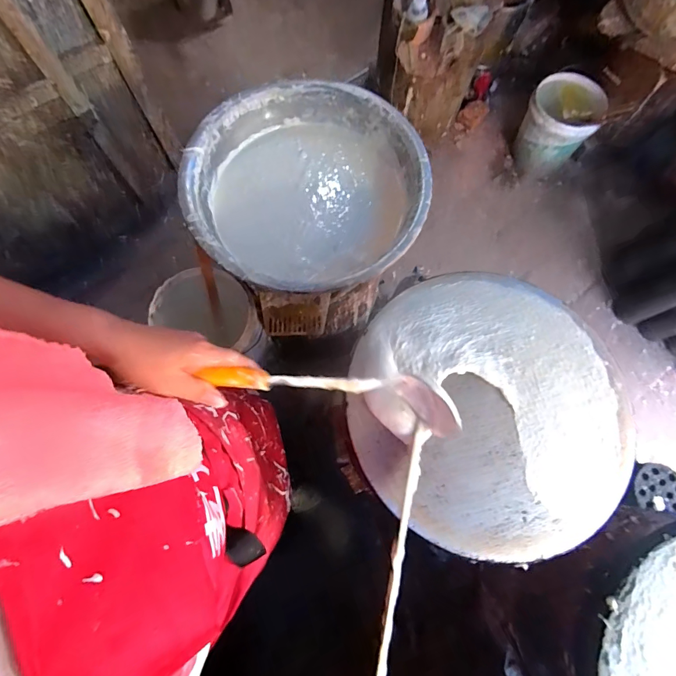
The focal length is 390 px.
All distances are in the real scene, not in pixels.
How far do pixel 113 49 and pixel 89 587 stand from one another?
1.367m

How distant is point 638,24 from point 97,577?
1846 millimetres

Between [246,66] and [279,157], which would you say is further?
[246,66]

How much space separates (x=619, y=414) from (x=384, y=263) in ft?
1.443

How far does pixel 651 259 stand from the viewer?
1.260 metres

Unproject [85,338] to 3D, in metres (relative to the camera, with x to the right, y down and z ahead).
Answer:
(-0.210, 0.001, 0.320)

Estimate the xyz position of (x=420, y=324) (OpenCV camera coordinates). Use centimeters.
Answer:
(11.7, -1.8, 54.3)

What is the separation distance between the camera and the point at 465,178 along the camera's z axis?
1.634m

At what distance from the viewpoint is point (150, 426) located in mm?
230

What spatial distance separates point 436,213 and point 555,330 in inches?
47.03

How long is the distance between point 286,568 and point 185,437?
1.122 metres

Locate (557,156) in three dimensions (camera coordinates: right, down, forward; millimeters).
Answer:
(866, -717, 1524)

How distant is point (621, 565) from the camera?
0.474 meters

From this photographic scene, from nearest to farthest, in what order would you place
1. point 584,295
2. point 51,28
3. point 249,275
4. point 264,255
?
point 249,275 < point 264,255 < point 51,28 < point 584,295

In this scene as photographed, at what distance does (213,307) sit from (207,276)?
83mm

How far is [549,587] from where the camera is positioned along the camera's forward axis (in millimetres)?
554

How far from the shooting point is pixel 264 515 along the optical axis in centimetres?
53.1

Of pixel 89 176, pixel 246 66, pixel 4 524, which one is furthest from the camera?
pixel 246 66

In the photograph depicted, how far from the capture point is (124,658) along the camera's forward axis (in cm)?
19.6

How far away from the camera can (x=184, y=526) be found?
0.877ft

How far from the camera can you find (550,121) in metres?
1.412

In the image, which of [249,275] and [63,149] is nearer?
[249,275]
